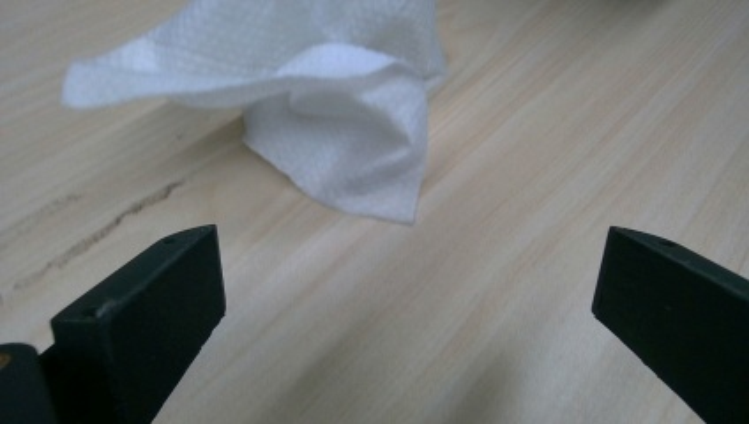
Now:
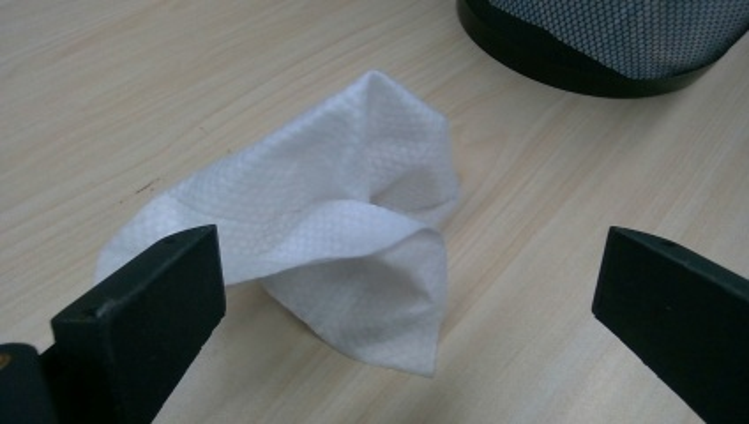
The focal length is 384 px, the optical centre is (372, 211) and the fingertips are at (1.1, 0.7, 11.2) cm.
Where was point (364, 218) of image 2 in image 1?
[342, 56]
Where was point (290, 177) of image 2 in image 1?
[267, 18]
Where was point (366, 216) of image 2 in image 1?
[344, 54]
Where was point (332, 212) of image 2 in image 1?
[310, 55]
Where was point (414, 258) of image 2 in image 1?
[393, 100]
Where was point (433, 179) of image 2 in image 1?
[417, 39]
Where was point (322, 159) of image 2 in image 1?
[300, 2]
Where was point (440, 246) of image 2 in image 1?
[420, 91]
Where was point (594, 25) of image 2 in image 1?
out of view
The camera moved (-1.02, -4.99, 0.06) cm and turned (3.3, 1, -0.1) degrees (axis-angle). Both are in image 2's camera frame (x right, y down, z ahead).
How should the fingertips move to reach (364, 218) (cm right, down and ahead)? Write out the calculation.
Match in image 1: (342, 56)
Lens distortion: small
With the camera's turn undone = (342, 56) rotated by (-3.3, -1, 0.1) degrees = (336, 81)
Disparity in y = 81 - 218 = -137 px
Pixels from centre = 81 - 211 = -130 px
Depth = (focal length * move down - pixels from centre * move ahead) / disparity = (384 * (-4.99) - (-130) * 0.06) / (-137) = (-1916.16 - (-7.8)) / (-137) = -1908.36 / (-137) = 13.9 cm
Right of the camera = (x - centre x) * depth / focal length = (364 - 372) * 13.9 / 384 = -0.3 cm
Down from the camera = (y - centre y) * depth / focal length = (218 - 211) * 13.9 / 384 = 0.3 cm
Offset = (right, down, depth) - fingertips = (-0.3, 0.3, 13.9) - (1.1, 0.7, 11.2) = (-1.4, -0.4, 2.7) cm
Between the fingers? no
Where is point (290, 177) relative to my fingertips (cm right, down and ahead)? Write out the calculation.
Match in image 1: (267, 18)
Lens distortion: small
With the camera's turn undone = (267, 18) rotated by (-3.3, -1, 0.1) degrees = (263, 44)
Disparity in y = 44 - 177 = -133 px
Pixels from centre = 44 - 211 = -167 px
Depth = (focal length * move down - pixels from centre * move ahead) / disparity = (384 * (-4.99) - (-167) * 0.06) / (-133) = (-1916.16 - (-10.02)) / (-133) = -1906.14 / (-133) = 14.3 cm
Right of the camera = (x - centre x) * depth / focal length = (290 - 372) * 14.3 / 384 = -3.1 cm
Down from the camera = (y - centre y) * depth / focal length = (177 - 211) * 14.3 / 384 = -1.3 cm
Offset = (right, down, depth) - fingertips = (-3.1, -1.3, 14.3) - (1.1, 0.7, 11.2) = (-4.2, -2.0, 3.1) cm
Between the fingers? no
